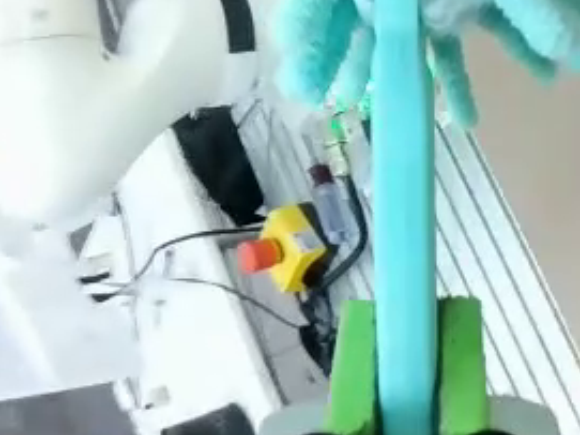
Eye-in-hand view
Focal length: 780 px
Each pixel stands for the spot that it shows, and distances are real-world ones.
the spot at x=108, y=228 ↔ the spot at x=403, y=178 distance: 1064 millimetres
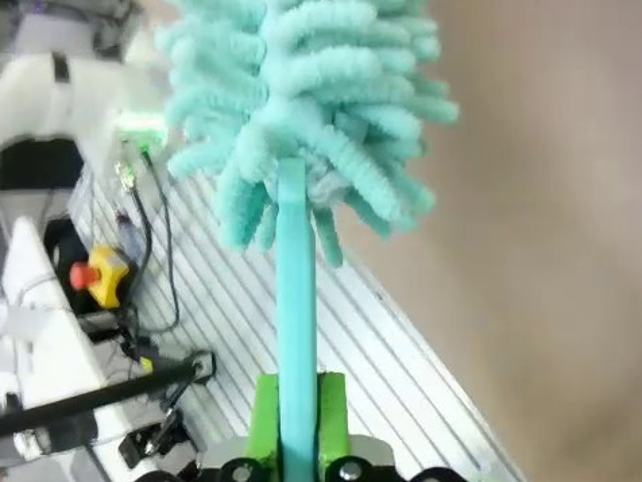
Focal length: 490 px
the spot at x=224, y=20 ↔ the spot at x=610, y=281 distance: 273 millimetres
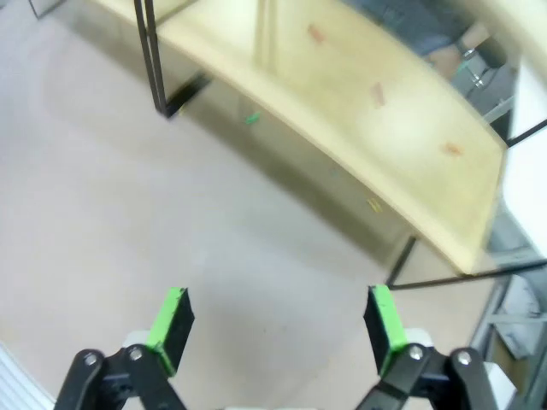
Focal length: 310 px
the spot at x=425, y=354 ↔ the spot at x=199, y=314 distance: 315 millimetres
